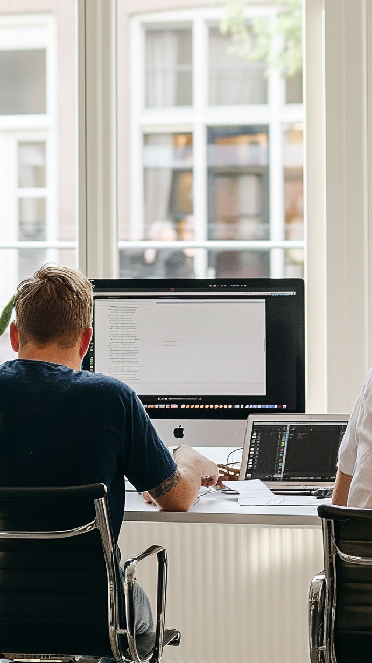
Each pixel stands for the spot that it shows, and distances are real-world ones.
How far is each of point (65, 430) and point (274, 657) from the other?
1.71 m

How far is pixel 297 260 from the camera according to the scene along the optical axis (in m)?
4.50

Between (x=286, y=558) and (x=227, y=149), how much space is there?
50.8 inches

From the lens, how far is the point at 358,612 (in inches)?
104

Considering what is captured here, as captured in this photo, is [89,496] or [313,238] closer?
[89,496]

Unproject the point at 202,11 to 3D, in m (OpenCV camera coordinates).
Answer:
(0.05, -1.02, 4.46)

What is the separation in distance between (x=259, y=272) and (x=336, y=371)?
41 cm

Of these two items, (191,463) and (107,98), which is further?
(107,98)

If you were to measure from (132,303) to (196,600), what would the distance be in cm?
108

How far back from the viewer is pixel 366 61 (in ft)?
14.3

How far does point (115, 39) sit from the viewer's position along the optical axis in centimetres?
453

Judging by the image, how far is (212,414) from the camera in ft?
11.7

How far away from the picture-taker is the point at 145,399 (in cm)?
361

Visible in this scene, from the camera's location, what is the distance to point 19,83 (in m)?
4.59

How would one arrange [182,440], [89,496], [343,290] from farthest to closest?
1. [343,290]
2. [182,440]
3. [89,496]

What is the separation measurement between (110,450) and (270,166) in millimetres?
1920

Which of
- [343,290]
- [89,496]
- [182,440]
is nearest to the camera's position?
[89,496]

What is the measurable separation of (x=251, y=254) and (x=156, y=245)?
1.00ft

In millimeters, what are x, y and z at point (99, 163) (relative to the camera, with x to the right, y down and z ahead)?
(-278, -538, 4516)

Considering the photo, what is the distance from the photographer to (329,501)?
314 centimetres

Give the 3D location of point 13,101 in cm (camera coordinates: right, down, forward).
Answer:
(-57, -75, 460)

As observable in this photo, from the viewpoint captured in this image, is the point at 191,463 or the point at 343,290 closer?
the point at 191,463

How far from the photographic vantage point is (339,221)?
4.37m
